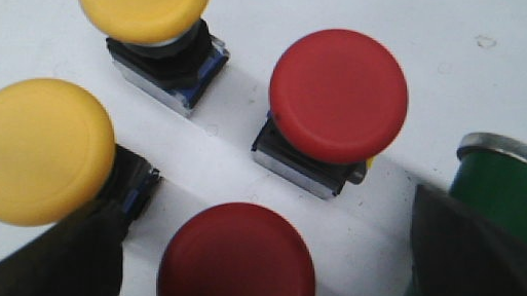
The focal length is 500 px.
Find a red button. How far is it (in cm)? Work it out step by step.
Pixel: (337, 85)
Edge pixels: (269, 96), (407, 96)
Apparent size = 407 − 269 = 138 px
True size ≈ 3.7 cm
Depth = focal length × true size ÷ apparent size = 500 × 3.7 ÷ 138 = 13.4 cm
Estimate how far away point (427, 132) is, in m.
0.213
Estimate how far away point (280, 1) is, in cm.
22.8
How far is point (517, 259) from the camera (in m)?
0.083
